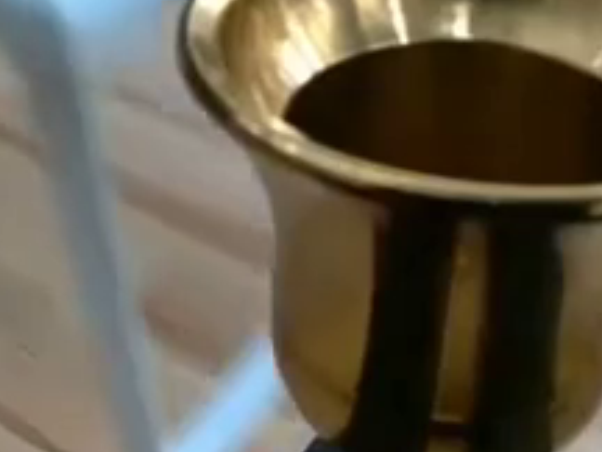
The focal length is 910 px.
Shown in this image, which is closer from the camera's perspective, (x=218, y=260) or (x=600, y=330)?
(x=600, y=330)

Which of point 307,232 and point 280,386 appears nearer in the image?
point 307,232

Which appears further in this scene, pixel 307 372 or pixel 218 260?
pixel 218 260

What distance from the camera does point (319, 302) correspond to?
0.08 m

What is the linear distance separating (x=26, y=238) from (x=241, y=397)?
0.10 meters

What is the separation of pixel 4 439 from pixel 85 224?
0.395 feet

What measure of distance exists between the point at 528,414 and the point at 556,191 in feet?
0.07

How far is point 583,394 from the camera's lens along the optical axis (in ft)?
0.26

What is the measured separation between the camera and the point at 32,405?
267mm

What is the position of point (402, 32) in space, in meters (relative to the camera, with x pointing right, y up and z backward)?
(0.010, 0.019, -0.091)

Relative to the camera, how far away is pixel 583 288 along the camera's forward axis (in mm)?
69

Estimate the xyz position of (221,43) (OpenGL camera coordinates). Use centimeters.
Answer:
(-0.7, 1.5, -7.7)

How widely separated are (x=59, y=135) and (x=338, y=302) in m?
0.09

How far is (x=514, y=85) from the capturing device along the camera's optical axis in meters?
0.09

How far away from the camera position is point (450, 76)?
0.304 feet

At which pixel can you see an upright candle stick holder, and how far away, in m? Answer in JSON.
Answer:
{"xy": [491, 219], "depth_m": 0.063}

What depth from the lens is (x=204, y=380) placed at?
0.901 ft

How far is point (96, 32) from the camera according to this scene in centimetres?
13.5
